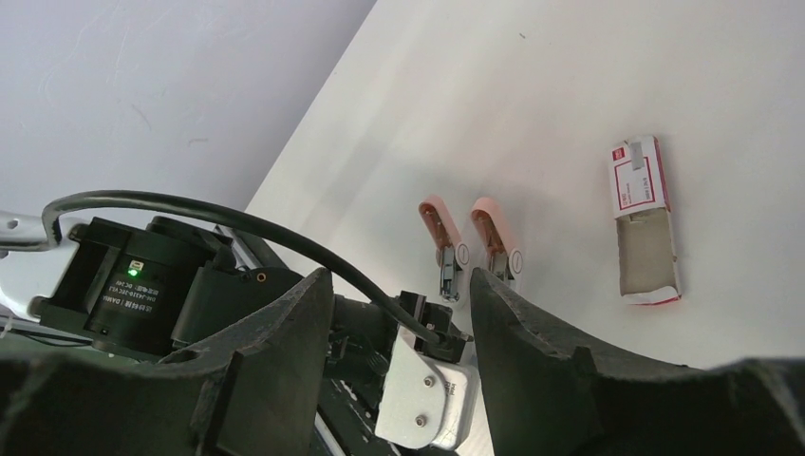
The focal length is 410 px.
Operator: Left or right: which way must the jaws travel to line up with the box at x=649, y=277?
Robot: right
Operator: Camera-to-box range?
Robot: Maybe 12 inches.
